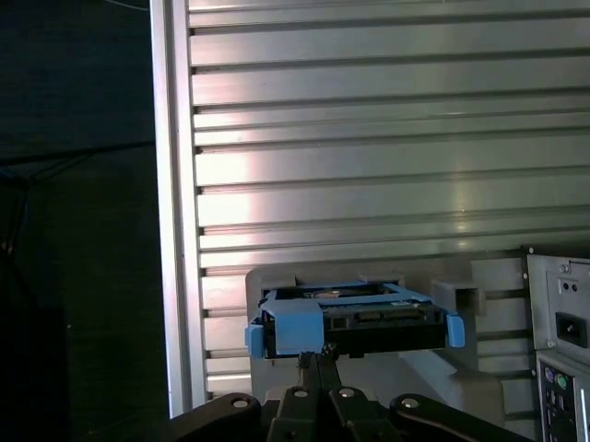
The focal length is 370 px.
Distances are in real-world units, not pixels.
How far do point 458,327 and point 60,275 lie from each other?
1.267 metres

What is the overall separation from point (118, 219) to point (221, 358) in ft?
3.125

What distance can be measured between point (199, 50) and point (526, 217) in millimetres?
363

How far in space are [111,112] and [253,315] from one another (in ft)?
3.627

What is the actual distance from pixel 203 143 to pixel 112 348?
3.404 feet

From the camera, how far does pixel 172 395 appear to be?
34.5 cm

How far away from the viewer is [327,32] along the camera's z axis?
358mm

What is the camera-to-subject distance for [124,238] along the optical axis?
1.151 m

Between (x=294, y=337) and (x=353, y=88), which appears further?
(x=353, y=88)

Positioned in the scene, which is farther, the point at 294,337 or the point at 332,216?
the point at 332,216

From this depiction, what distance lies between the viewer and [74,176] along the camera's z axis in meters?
1.154

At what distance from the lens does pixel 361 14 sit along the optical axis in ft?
1.176

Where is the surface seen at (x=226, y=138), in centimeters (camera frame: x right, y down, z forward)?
(-6.7, -8.4, 35.5)

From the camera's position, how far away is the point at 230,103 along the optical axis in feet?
1.166

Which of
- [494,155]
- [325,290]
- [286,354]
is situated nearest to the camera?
[286,354]

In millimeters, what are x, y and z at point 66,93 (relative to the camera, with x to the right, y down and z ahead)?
(-750, -433, 1185)

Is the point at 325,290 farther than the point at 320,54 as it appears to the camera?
No

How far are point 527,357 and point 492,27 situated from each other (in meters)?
0.329

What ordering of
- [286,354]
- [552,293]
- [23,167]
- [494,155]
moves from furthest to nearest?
[23,167] → [494,155] → [552,293] → [286,354]

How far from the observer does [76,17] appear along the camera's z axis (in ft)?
3.943

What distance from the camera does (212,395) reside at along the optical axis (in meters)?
0.354

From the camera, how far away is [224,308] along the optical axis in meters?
0.350

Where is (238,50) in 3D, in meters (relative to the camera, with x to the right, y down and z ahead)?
(-0.056, -0.172, 0.357)
